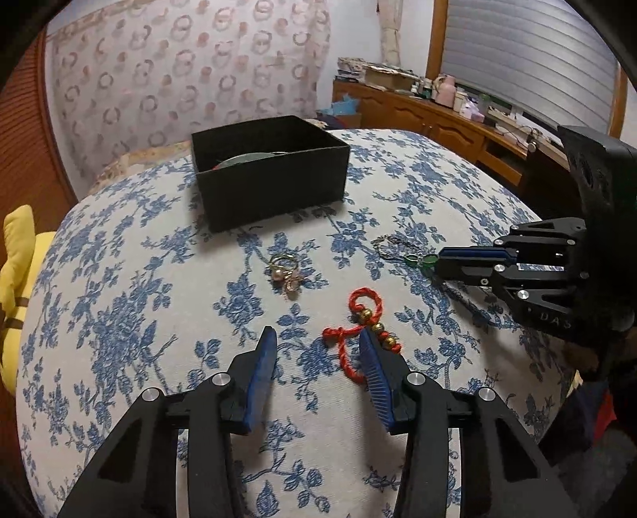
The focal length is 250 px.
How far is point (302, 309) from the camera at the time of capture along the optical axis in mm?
148

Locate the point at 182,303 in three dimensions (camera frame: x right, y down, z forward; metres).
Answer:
(-0.090, 0.021, 0.144)

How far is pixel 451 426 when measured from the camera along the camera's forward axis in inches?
2.44

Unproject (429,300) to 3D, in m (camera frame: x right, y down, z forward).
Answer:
(0.077, 0.020, 0.157)

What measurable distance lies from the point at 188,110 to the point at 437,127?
180.1 cm

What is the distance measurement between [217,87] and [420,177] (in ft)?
6.432

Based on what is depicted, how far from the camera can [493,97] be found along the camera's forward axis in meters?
1.032

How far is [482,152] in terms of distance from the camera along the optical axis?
986 mm

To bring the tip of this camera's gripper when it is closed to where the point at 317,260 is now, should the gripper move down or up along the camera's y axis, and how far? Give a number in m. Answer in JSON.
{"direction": "up", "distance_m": 0.043}

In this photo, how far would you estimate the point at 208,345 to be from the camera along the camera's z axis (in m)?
0.127

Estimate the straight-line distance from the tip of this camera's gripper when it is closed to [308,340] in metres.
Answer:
0.008

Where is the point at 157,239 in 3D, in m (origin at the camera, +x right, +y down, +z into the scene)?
(-0.144, -0.028, 0.183)

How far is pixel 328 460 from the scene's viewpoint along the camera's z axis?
91 mm

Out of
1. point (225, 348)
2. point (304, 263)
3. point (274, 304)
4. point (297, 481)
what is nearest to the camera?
point (297, 481)

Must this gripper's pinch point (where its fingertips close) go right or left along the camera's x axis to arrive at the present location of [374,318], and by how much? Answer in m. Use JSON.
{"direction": "right", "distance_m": 0.034}

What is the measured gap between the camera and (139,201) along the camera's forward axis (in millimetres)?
227

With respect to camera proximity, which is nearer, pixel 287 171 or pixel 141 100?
pixel 287 171

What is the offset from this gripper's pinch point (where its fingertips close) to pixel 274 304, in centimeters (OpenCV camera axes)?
(-2.7, -1.4, 1.9)

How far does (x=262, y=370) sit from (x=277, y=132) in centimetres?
26.7

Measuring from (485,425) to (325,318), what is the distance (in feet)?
0.352

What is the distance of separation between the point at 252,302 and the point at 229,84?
6.820 ft

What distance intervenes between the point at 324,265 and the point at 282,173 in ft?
0.258

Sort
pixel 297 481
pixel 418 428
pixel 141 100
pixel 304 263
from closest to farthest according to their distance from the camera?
pixel 418 428 → pixel 297 481 → pixel 304 263 → pixel 141 100

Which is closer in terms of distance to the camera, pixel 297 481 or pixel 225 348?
pixel 297 481

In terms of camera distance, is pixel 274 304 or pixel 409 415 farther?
pixel 274 304

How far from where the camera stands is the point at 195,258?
0.171 meters

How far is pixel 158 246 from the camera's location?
17.8 centimetres
